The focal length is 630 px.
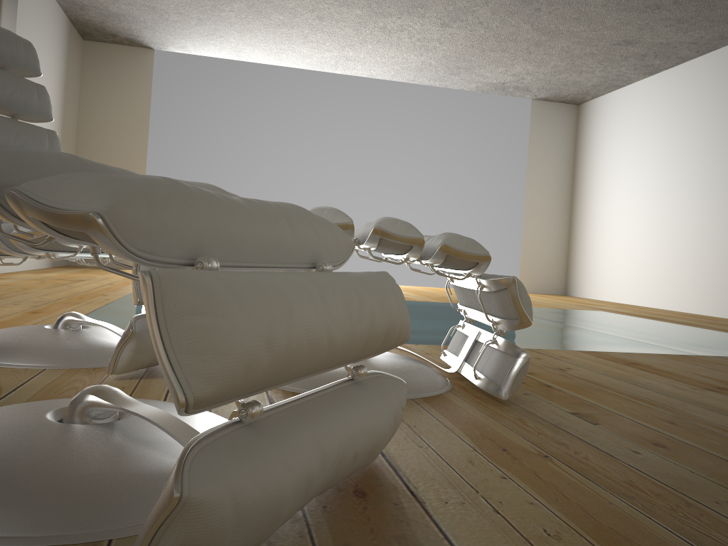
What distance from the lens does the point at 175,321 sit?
527 mm

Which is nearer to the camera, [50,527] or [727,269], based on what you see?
[50,527]

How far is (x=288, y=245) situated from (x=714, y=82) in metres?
6.18

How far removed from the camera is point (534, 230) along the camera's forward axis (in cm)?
799

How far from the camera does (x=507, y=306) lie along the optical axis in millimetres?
1483

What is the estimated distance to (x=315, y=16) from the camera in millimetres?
5688

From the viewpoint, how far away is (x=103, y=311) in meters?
2.79

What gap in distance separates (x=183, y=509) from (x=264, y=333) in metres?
0.16

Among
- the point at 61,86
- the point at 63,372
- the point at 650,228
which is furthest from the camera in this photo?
the point at 650,228

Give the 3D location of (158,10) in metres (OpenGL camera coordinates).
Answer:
(-1.89, 2.24, -5.80)

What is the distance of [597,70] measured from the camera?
21.8 ft

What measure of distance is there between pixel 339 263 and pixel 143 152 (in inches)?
257

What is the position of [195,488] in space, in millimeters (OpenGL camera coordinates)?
(-140, -195, -526)

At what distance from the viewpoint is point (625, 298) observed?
22.6ft

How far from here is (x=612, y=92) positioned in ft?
24.2

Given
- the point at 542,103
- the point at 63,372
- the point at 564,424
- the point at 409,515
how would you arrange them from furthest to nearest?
the point at 542,103
the point at 63,372
the point at 564,424
the point at 409,515

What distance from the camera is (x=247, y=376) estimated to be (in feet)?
1.87

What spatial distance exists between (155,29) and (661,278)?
5.67 metres

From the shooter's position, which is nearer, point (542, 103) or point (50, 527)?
point (50, 527)

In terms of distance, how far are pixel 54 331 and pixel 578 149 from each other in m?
7.43

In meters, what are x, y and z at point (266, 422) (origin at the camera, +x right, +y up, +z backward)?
(-0.10, -0.18, -0.68)

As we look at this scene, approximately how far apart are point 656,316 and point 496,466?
458cm
